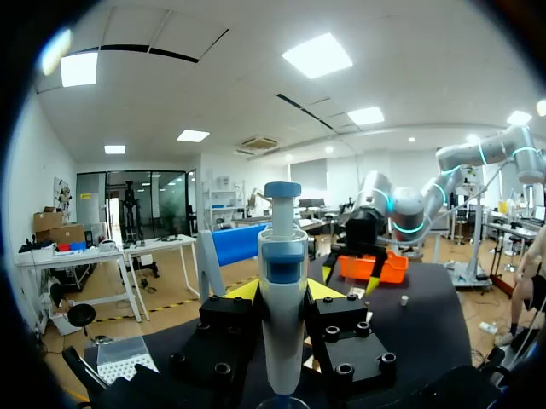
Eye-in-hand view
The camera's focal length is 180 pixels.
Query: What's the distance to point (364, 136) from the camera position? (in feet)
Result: 11.9
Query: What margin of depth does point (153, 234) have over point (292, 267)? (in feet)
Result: 14.5
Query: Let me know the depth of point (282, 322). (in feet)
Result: 0.3
